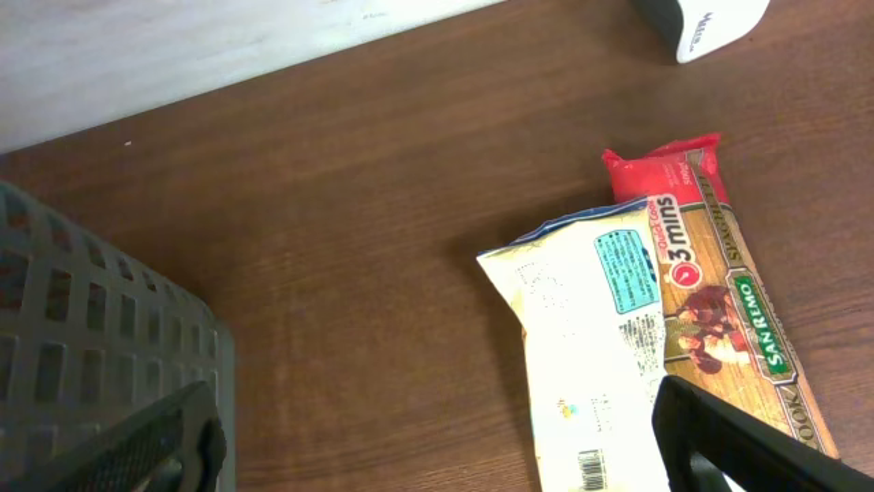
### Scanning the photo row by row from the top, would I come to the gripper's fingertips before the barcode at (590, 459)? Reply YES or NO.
YES

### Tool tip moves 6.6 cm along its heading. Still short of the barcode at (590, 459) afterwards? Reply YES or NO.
YES

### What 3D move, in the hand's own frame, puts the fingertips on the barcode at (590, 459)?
0.106 m to the right; 0.193 m down; 0.138 m forward

